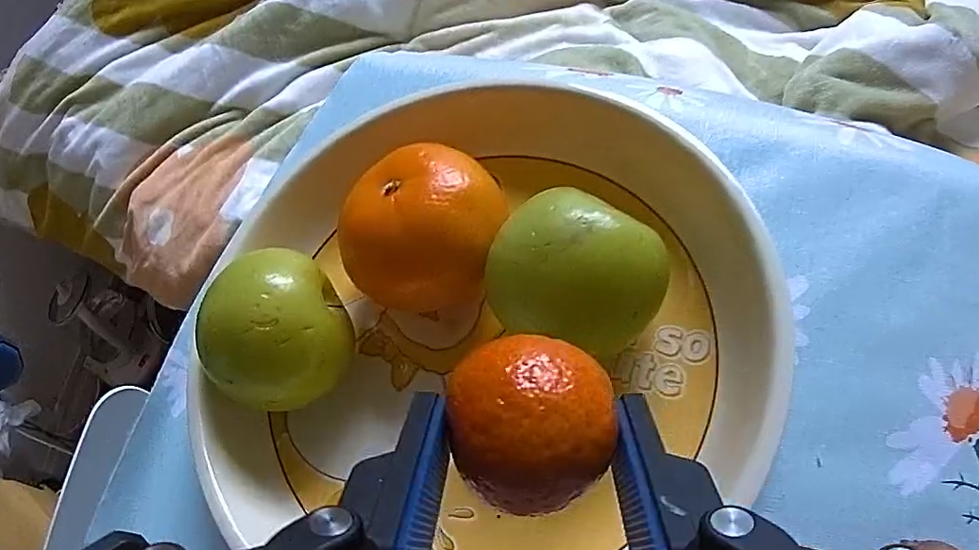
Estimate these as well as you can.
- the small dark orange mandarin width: 0.032 m
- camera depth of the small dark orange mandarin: 0.101 m
